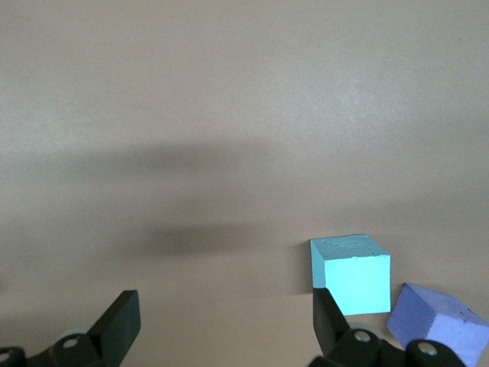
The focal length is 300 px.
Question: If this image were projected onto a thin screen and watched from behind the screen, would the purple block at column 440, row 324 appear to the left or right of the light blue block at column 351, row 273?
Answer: left

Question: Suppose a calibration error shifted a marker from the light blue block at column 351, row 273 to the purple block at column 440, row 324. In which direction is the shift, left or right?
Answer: right

